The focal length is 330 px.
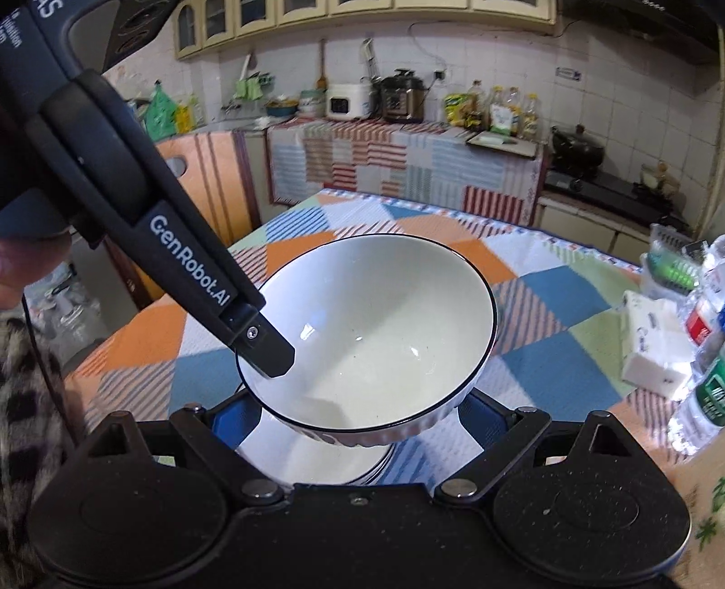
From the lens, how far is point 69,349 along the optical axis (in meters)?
1.00

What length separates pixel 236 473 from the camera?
0.06 metres

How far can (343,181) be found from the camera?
5.048 feet

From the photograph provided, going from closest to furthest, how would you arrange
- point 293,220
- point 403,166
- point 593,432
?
point 593,432 < point 293,220 < point 403,166

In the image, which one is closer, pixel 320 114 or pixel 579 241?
pixel 579 241

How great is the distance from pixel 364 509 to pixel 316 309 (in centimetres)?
13.2

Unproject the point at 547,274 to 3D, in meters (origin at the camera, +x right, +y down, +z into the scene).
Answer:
(0.306, -0.067, 0.485)

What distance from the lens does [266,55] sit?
167.7cm

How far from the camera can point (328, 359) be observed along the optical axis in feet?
0.56

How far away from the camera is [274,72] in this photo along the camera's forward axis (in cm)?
173.1

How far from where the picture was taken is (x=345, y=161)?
1.47m

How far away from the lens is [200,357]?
0.38 metres

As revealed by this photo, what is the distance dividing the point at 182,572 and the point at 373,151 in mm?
1546

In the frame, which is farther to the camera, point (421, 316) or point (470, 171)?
point (470, 171)

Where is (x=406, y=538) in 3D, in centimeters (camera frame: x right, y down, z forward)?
(0.8, 3.6, 4.6)

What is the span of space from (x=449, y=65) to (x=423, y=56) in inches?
5.74

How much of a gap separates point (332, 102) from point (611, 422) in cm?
179.7

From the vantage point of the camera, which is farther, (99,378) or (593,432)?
(99,378)

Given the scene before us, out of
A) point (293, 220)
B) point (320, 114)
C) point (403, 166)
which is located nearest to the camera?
point (293, 220)

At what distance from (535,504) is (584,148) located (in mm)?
1533

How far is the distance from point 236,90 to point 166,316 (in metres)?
2.10

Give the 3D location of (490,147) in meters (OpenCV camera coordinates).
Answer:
(0.490, -0.623, 1.078)

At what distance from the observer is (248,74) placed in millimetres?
1790
